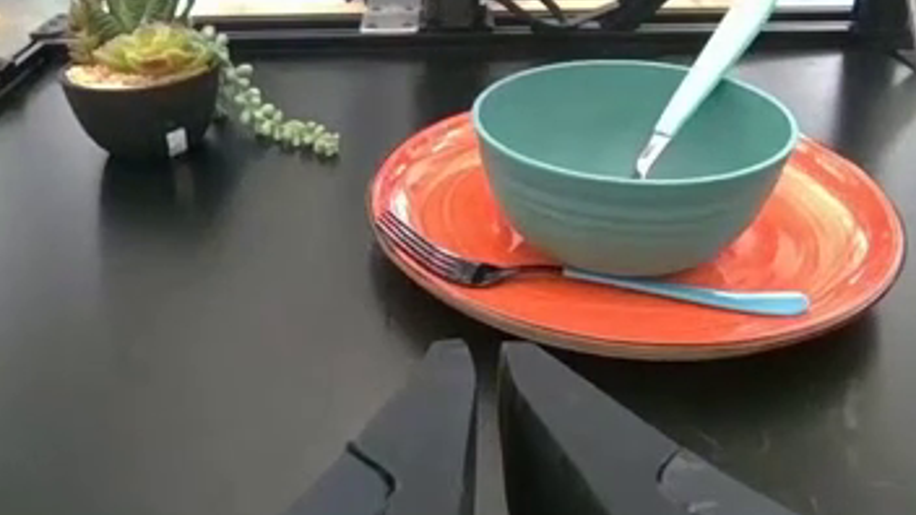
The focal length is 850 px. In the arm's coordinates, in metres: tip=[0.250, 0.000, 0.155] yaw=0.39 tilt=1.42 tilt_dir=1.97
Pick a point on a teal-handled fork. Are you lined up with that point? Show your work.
Teal-handled fork: at (618, 284)
Spot straight below the gripper: below the picture
Error right in the picture ≈ 0.083 m
Error up in the picture ≈ 0.257 m
Picture right, in the arm's axes = (cos(yaw), sin(yaw)) = (cos(0.39), sin(0.39)) = (0.925, 0.380)
Picture up, in the arm's axes = (-sin(yaw), cos(yaw)) = (-0.380, 0.925)
Move = error right * picture right + error up * picture up = 0.083 * (0.925, 0.380) + 0.257 * (-0.380, 0.925) = (-0.021, 0.269) m
Goal = tip + move = (0.250, 0.000) + (-0.021, 0.269) = (0.229, 0.269) m
Distance to move = sqrt((-0.021)^2 + 0.269^2) = 0.270 m
Lined up (within 0.02 m)? 0.270 >= 0.02, so no
